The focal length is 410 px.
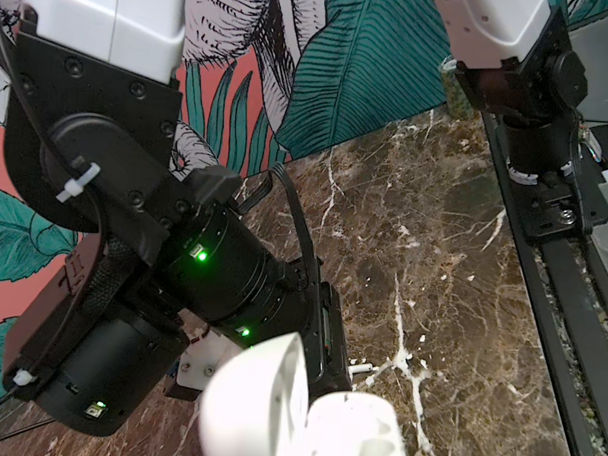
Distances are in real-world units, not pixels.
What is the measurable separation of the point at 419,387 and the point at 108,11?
0.960ft

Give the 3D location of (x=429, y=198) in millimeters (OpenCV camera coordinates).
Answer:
(151, -31, 483)

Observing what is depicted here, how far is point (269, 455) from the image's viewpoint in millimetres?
66

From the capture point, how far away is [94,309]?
7.99 inches

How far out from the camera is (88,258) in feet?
0.694

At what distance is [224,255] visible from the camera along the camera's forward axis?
0.225 metres

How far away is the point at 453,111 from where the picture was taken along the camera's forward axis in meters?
0.579

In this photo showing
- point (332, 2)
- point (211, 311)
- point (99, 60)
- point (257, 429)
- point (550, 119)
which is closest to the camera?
point (257, 429)

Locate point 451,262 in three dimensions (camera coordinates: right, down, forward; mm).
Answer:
(147, 33, 395)

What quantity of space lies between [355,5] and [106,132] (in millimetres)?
586

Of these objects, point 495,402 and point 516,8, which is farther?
point 516,8

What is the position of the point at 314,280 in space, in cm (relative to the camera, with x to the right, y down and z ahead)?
(0.9, 3.7, 30.3)

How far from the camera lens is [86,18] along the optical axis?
17.0 centimetres

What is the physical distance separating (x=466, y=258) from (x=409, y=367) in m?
0.120

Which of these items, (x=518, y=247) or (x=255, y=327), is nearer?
(x=255, y=327)

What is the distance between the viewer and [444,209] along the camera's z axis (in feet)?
1.497

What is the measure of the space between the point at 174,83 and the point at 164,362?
131mm

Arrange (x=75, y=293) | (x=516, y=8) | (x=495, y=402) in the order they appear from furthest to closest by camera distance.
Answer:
(x=516, y=8), (x=495, y=402), (x=75, y=293)

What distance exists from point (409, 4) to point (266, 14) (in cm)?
22.4

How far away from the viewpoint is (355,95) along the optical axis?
0.738 meters

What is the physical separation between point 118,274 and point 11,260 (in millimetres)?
677

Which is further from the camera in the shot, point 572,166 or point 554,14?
point 572,166

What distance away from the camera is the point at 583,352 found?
27.1 centimetres
